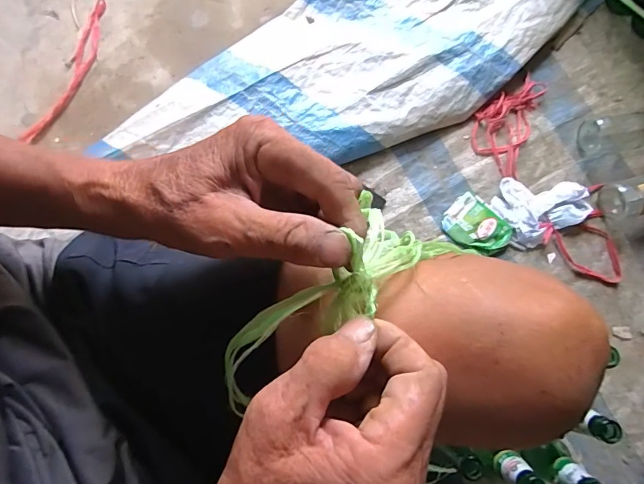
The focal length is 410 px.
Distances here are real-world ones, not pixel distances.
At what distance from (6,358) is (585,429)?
601 millimetres

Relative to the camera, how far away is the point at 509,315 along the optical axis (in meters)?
0.230

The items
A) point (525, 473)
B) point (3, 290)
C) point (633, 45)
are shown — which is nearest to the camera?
point (3, 290)

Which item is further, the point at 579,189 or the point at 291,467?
the point at 579,189

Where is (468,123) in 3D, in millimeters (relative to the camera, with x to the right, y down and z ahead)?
(293, -237, 822)

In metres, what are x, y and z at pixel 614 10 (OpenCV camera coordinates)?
(0.635, -0.502, 0.896)

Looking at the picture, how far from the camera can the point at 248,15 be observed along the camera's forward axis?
2.910 feet

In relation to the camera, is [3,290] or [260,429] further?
[3,290]

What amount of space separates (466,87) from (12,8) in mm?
973

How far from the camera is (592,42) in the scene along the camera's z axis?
34.54 inches

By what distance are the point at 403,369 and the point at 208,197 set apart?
4.88 inches

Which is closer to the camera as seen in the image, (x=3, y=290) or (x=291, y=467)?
(x=291, y=467)

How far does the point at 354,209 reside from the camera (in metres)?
0.209

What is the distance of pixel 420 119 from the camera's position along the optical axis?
77.9 centimetres

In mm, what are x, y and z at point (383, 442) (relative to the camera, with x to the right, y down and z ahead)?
(25, 81, 168)

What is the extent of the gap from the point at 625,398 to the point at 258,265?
0.822 m

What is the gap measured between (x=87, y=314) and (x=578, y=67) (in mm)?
997

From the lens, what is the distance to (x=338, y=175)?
208 mm

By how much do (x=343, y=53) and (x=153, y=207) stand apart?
698 mm

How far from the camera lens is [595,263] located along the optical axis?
2.621 feet

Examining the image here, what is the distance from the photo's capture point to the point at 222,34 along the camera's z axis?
2.921ft

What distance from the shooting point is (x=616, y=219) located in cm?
79.6

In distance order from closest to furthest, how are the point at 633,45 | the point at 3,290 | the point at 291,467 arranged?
the point at 291,467, the point at 3,290, the point at 633,45
